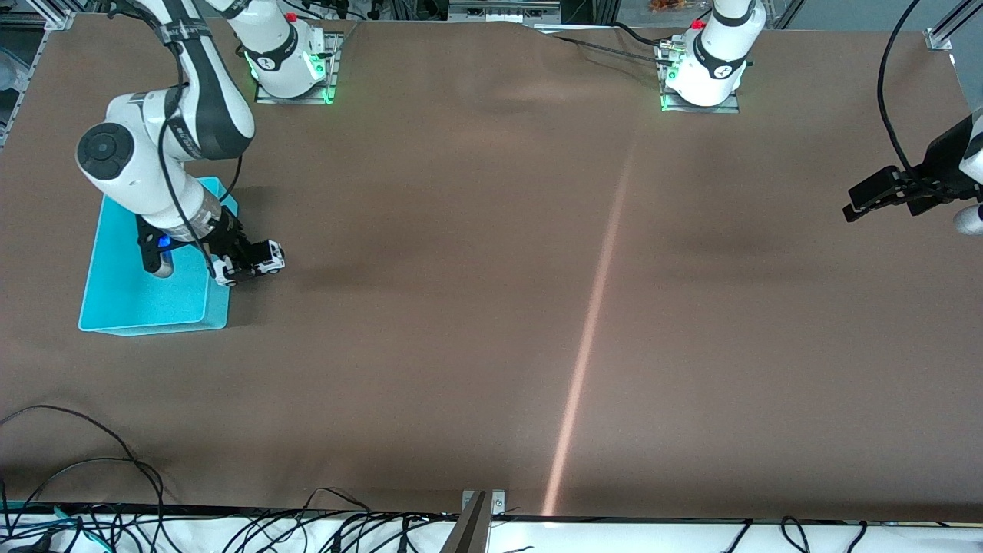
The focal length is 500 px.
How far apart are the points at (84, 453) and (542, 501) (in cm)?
90.7
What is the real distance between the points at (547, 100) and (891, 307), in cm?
90.0
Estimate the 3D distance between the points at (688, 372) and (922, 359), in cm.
49.8
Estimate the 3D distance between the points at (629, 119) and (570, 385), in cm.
66.6
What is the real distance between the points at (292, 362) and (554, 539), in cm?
62.9
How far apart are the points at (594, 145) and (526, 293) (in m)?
0.409
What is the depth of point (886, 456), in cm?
98.8
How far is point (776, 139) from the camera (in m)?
1.215
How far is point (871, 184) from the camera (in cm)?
57.9
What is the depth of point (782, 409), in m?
1.018
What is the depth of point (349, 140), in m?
1.215
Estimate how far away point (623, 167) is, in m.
1.191
